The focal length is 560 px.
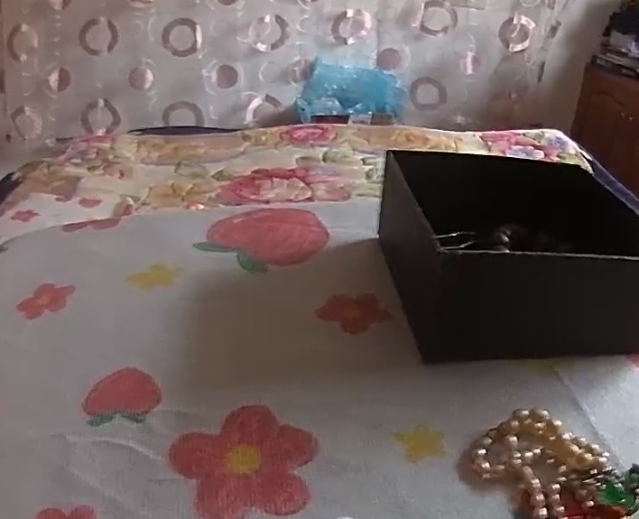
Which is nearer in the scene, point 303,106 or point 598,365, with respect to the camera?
point 598,365

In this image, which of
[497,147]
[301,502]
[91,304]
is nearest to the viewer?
[301,502]

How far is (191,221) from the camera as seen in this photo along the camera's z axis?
366 mm

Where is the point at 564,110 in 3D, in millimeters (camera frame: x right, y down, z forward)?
(994, -684, 2170)

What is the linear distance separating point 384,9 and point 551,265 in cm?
200.8

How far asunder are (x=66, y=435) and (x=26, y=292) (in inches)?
5.15

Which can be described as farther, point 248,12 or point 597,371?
point 248,12

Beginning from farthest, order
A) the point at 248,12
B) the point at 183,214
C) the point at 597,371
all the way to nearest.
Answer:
1. the point at 248,12
2. the point at 183,214
3. the point at 597,371

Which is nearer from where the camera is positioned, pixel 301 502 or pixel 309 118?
pixel 301 502

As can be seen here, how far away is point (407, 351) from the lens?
24.6 cm

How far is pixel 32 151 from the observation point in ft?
6.582

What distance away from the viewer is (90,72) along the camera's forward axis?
1920 millimetres

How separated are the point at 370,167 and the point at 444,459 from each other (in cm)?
111.9

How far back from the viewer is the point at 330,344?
0.251 meters

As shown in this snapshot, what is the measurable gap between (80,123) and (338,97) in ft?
3.256

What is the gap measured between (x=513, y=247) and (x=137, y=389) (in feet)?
0.711

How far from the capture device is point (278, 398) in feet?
0.720

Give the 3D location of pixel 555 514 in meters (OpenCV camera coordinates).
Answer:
(0.080, 0.086, 0.163)

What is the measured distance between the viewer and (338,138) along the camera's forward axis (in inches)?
55.23

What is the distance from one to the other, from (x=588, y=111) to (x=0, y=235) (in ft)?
7.044

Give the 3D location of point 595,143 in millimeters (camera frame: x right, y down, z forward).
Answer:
(1090, -531, 2067)

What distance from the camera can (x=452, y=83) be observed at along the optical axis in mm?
2087

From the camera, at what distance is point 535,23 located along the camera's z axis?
1962 mm
